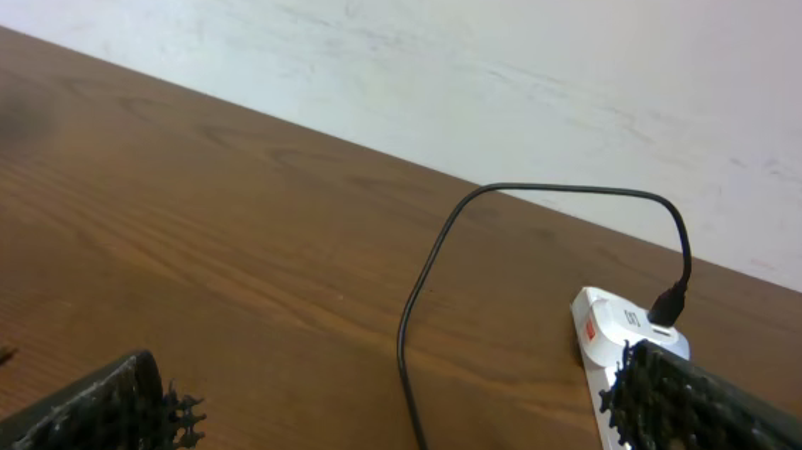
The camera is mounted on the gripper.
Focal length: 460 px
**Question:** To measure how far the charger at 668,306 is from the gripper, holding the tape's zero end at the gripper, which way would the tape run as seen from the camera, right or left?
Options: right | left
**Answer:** right

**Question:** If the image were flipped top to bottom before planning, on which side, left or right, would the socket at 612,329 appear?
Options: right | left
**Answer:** right

